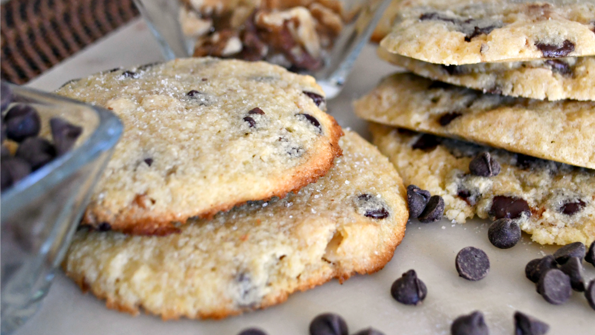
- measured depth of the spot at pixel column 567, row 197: 18.9 cm
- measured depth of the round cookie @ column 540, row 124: 19.2 cm
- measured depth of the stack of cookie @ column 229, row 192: 16.0 cm
